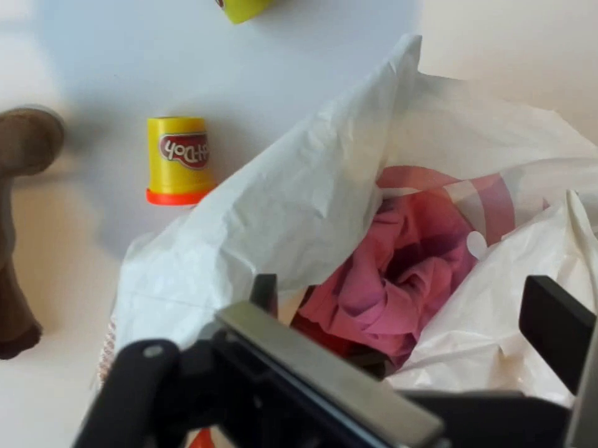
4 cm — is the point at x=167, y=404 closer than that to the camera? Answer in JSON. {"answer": false}
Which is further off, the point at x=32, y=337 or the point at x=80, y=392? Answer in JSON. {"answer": "point at x=80, y=392"}
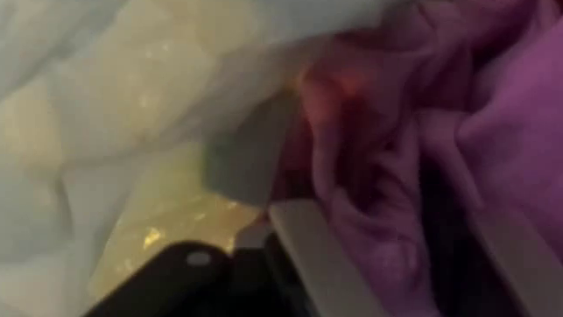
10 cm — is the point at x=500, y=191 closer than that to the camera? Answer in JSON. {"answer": false}
